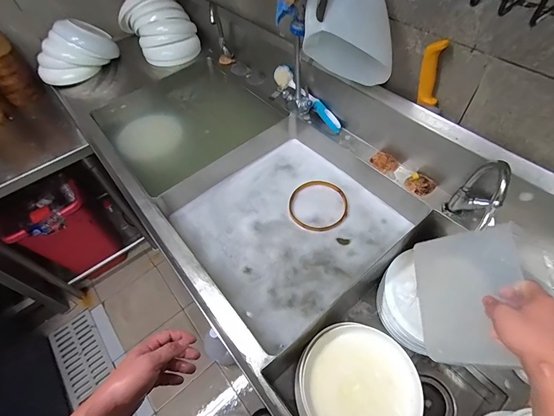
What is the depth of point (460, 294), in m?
0.508
